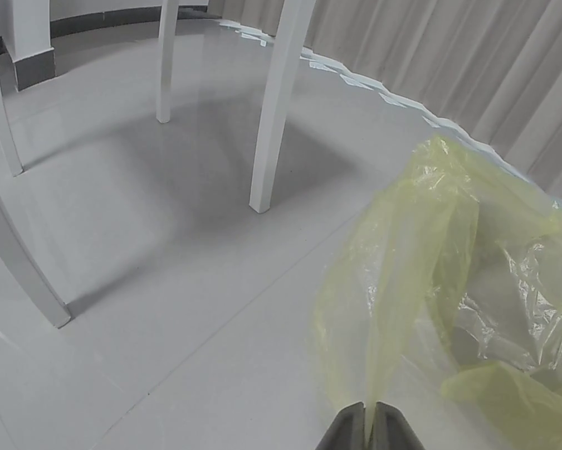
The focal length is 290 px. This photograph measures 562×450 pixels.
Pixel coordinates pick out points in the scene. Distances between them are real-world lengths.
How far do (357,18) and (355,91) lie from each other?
41.9 cm

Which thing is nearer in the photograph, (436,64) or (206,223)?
(206,223)

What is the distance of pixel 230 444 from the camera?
0.249 meters

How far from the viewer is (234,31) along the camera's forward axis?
5.276ft

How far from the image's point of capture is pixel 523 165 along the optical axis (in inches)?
36.90

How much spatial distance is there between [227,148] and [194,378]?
0.466m

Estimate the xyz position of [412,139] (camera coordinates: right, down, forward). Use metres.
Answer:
(0.429, -0.301, 0.903)

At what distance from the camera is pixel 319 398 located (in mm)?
293

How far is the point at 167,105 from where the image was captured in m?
0.647

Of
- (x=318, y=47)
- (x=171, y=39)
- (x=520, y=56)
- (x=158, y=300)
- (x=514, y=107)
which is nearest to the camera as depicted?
(x=158, y=300)

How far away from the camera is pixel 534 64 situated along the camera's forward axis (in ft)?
2.509

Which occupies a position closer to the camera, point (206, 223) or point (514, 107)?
point (206, 223)

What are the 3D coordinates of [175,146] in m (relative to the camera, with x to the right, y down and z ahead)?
(-0.222, -0.162, 0.607)

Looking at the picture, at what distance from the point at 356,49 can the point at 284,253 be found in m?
1.241

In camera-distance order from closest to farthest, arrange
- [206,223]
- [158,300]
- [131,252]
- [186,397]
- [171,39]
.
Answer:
1. [186,397]
2. [158,300]
3. [131,252]
4. [206,223]
5. [171,39]

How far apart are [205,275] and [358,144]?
56.3 cm

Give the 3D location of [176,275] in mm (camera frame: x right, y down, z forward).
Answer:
(-141, 65, 389)

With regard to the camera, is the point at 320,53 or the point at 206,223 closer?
the point at 206,223

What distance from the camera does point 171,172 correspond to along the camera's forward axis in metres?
0.545

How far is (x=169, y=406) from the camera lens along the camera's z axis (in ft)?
0.885

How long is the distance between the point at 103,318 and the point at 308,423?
0.270 meters

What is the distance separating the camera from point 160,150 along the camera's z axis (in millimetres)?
588

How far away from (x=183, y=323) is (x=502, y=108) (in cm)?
129.0
